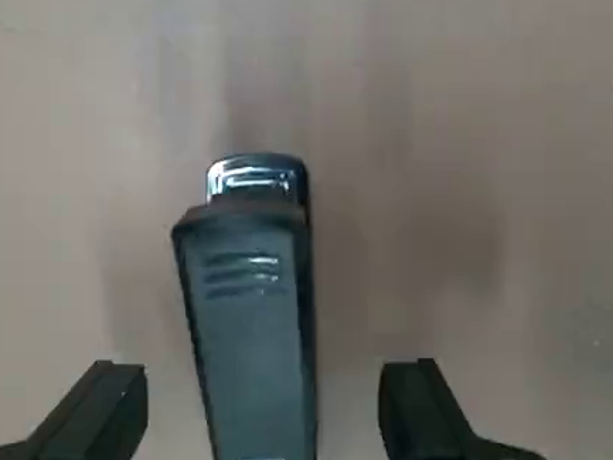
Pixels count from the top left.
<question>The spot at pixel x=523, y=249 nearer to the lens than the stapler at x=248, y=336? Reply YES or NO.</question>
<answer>NO</answer>
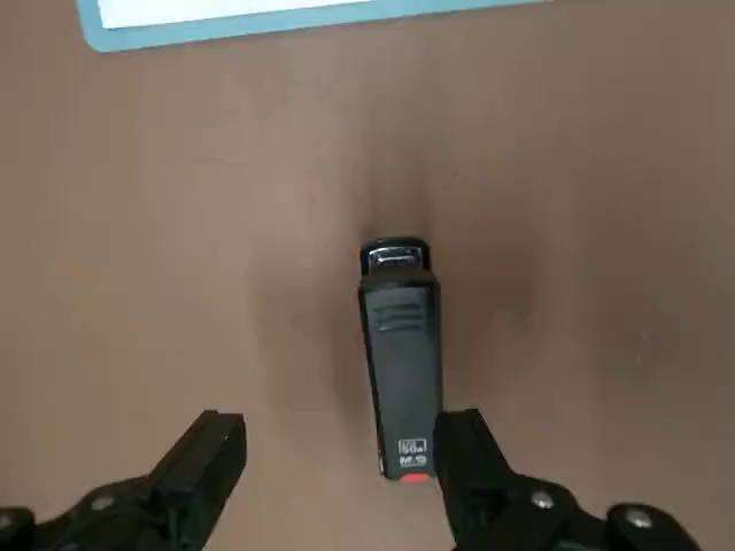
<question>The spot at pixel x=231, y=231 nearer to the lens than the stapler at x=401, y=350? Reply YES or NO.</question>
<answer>NO</answer>
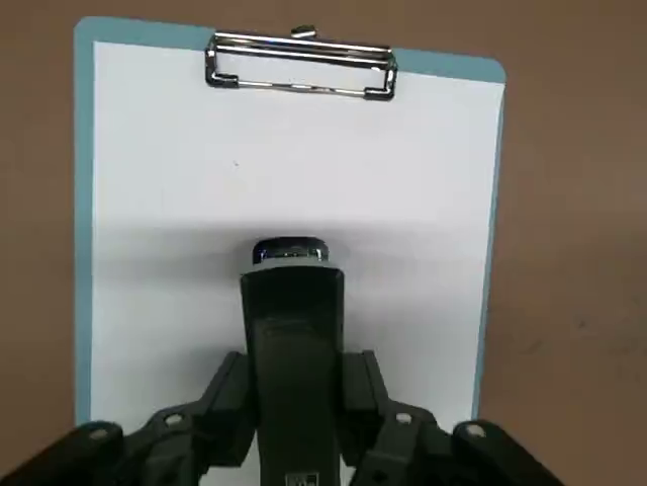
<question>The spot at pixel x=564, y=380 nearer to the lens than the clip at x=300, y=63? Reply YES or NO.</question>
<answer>NO</answer>
